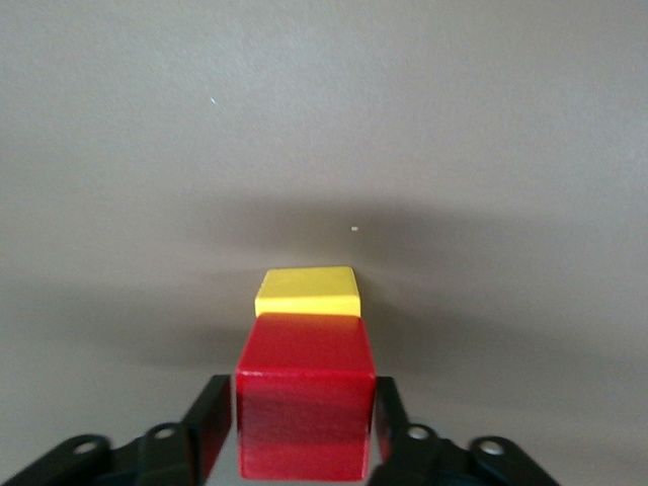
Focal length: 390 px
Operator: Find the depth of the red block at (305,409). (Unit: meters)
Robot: 0.135
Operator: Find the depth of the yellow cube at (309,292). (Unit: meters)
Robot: 0.188
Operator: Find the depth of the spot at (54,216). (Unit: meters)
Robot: 0.219
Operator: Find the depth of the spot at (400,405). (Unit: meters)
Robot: 0.132
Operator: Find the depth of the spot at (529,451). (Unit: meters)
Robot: 0.266
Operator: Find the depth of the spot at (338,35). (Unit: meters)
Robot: 0.199
